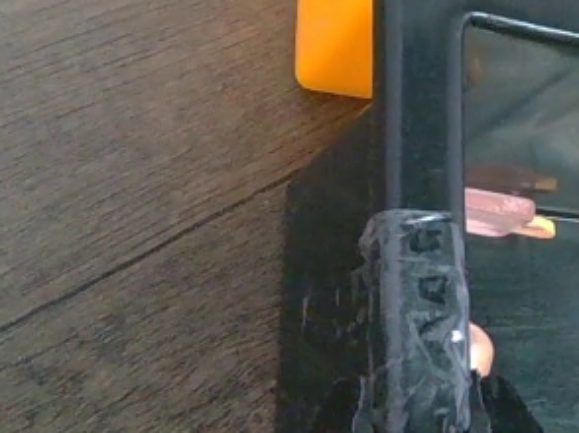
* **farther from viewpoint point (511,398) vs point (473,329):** Point (473,329)
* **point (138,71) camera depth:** 158 millimetres
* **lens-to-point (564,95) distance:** 109 millimetres
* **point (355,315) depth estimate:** 100 millimetres
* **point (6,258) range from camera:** 145 millimetres
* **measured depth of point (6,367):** 142 millimetres
